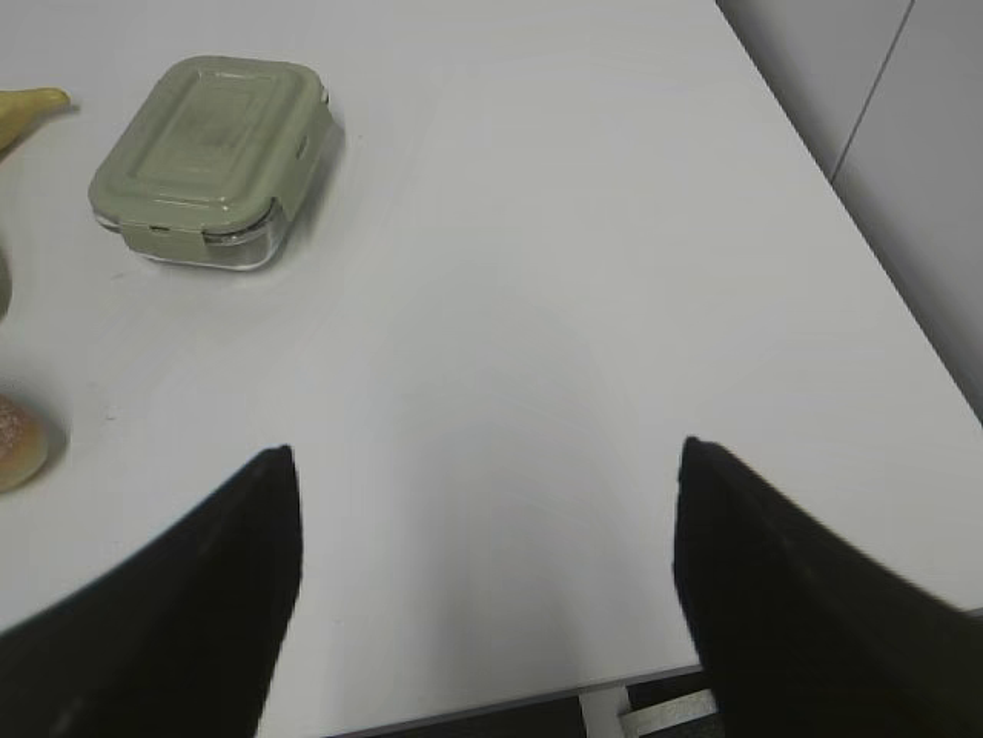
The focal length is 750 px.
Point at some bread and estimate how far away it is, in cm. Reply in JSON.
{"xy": [22, 434], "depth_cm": 33.9}
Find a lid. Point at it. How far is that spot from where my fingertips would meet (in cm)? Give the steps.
Where the fingertips would meet: pixel (487, 499), depth ≈ 12.1 cm
Lid: pixel (212, 145), depth ≈ 41.4 cm
Ahead = object depth − fingertip depth = 41.4 − 12.1 = 29.3 cm
Right of the fingertips ≈ -15.3 cm
Down from the fingertips ≈ -13.2 cm
Distance = √(ahead² + right² + down²) = √(29.3² + (-15.3)² + (-13.2)²) = 35.6 cm
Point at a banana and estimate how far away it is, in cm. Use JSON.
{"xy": [22, 106], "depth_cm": 49.3}
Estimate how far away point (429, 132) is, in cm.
50.3
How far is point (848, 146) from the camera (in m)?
0.476
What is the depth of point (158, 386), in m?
0.386
